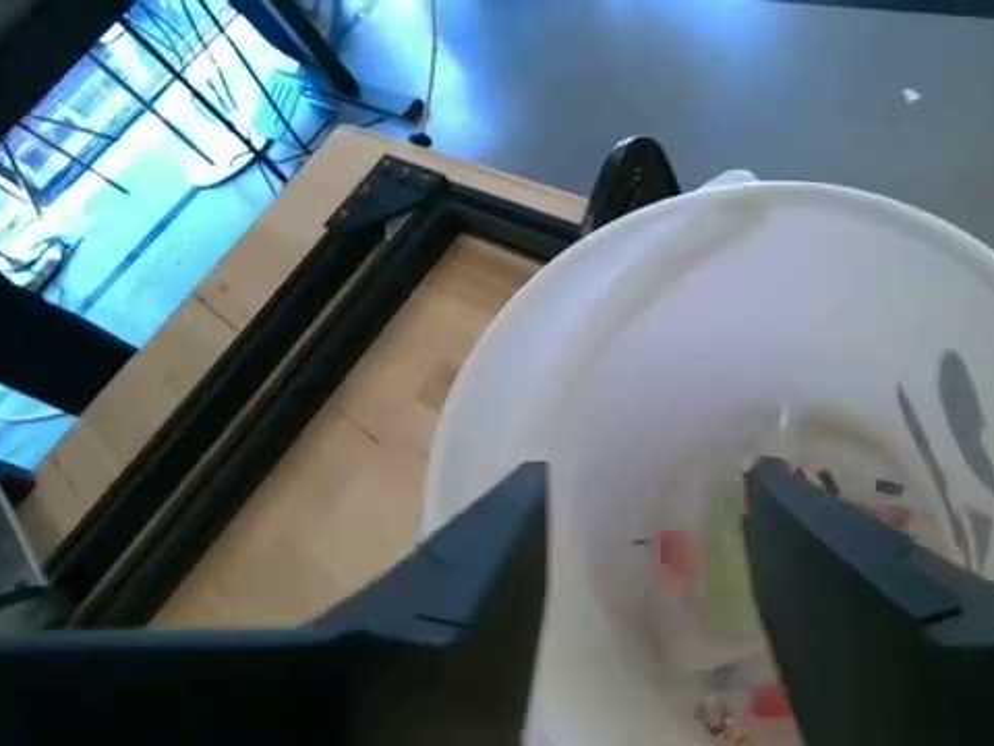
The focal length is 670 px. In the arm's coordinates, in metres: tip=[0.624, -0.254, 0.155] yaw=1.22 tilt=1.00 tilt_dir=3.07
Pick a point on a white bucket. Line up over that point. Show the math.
White bucket: at (765, 299)
Spot straight below the gripper: (786, 642)
Offset right in the image: about 0.016 m (measured in the arm's xy plane; from this camera angle, the point appears left of the landing spot)
Offset up in the image: about 0.086 m
Image right, in the arm's axes = (cos(yaw), sin(yaw)) = (cos(1.22), sin(1.22)) = (0.344, 0.939)
Image up, in the arm's axes = (-sin(yaw), cos(yaw)) = (-0.939, 0.344)
Move = offset right * image right + offset up * image up = 0.016 * (0.344, 0.939) + 0.086 * (-0.939, 0.344) = (-0.075, 0.045) m
New position = tip + move = (0.624, -0.254) + (-0.075, 0.045) = (0.549, -0.209) m
Distance to move = sqrt((-0.075)^2 + 0.045^2) = 0.087 m
Already lined up (within 0.02 m)? 0.087 >= 0.02, so no
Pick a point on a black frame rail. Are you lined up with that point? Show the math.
Black frame rail: at (119, 566)
Spot straight below the gripper: (786, 642)
Offset right in the image: about -0.321 m
Offset up in the image: about 0.058 m
Image right, in the arm's axes = (cos(yaw), sin(yaw)) = (cos(1.22), sin(1.22)) = (0.344, 0.939)
Image up, in the arm's axes = (-sin(yaw), cos(yaw)) = (-0.939, 0.344)
Move = offset right * image right + offset up * image up = -0.321 * (0.344, 0.939) + 0.058 * (-0.939, 0.344) = (-0.165, -0.281) m
New position = tip + move = (0.624, -0.254) + (-0.165, -0.281) = (0.459, -0.535) m
Distance to move = sqrt((-0.165)^2 + (-0.281)^2) = 0.326 m
Lined up (within 0.02 m)? 0.326 >= 0.02, so no
